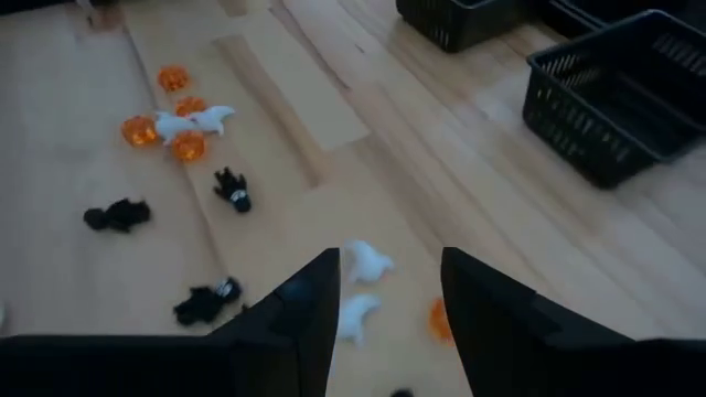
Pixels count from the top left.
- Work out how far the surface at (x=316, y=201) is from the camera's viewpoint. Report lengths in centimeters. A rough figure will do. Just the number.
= 24
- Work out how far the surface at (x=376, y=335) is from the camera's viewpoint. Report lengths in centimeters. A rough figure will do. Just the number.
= 19
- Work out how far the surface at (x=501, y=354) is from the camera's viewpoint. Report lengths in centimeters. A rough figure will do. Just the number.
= 7
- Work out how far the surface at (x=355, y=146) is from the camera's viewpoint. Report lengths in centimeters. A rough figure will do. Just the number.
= 27
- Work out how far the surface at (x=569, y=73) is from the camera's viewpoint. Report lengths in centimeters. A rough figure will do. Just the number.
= 29
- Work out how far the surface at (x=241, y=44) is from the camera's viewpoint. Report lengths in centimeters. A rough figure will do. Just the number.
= 34
